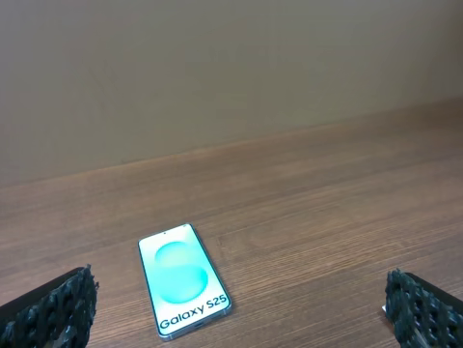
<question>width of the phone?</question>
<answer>68 mm.</answer>
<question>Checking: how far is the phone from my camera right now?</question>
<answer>299 mm.</answer>
